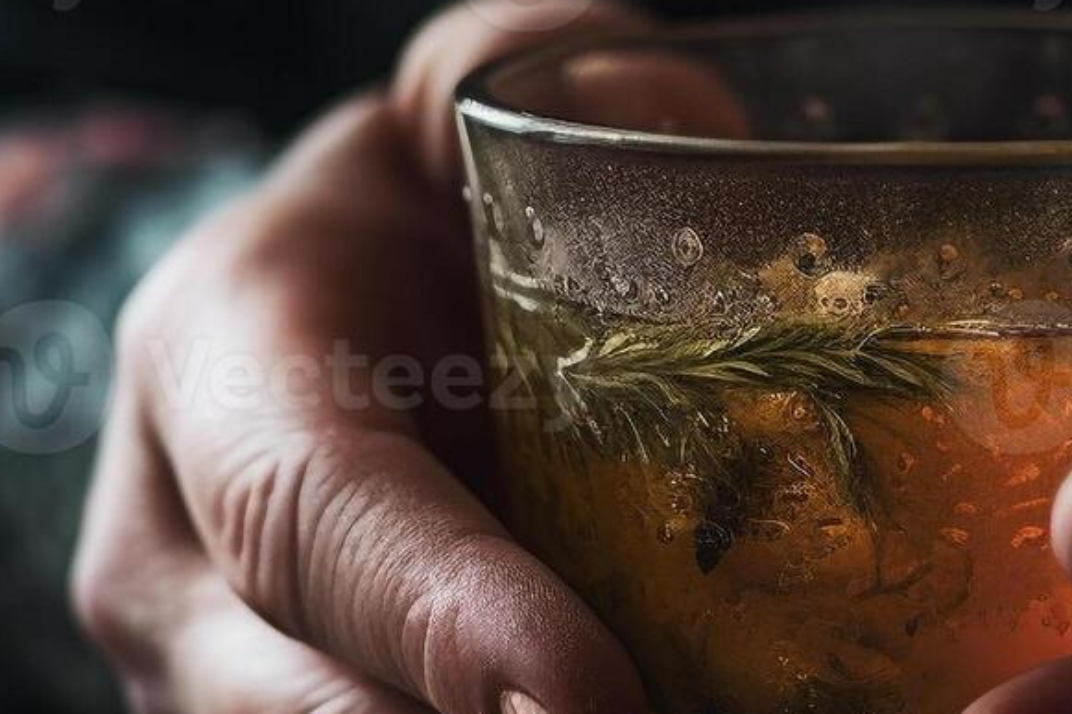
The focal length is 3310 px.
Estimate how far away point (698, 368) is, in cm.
30.8
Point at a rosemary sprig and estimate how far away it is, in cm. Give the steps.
Pixel: (720, 362)
Edge pixels: (552, 393), (949, 380)
Apparent size = √((949 - 552)² + (393 - 380)²) = 397 px
Physical size ≈ 3.7 cm
Depth = focal length × physical size / apparent size = 3310 × 3.7 / 397 = 30.8 cm
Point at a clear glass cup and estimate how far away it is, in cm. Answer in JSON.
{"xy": [886, 390], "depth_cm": 30.4}
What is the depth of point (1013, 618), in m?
0.313
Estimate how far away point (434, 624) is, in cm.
32.4
